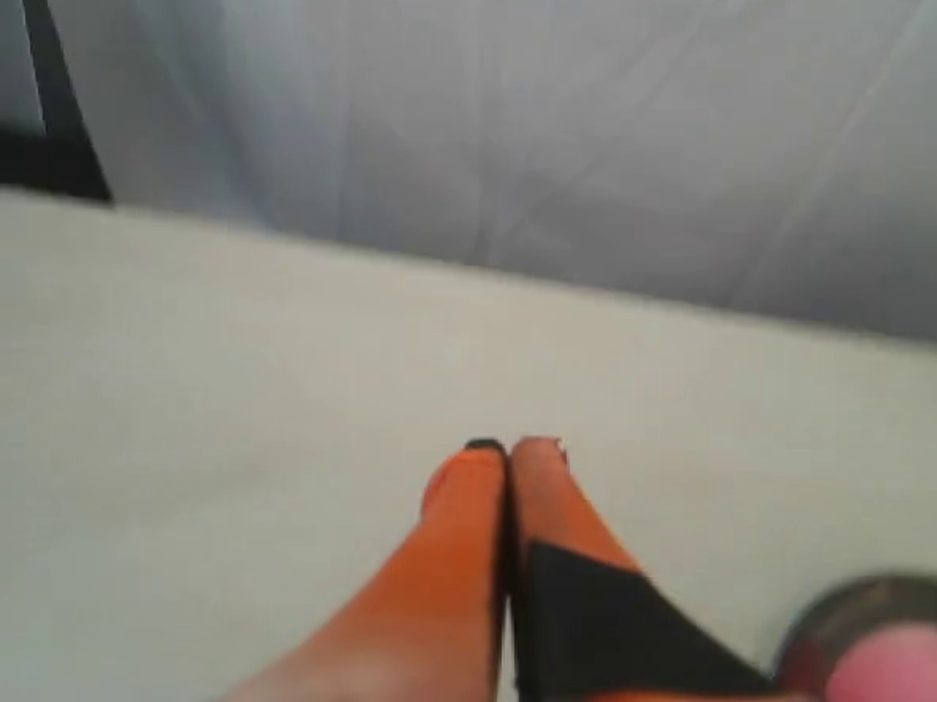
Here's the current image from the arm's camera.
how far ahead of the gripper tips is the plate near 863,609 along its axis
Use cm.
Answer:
25.7
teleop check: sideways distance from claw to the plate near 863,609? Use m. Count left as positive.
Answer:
-0.204
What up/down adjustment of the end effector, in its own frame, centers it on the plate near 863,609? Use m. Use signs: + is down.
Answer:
0.259
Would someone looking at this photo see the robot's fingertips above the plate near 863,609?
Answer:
yes
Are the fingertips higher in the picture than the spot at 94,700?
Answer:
yes
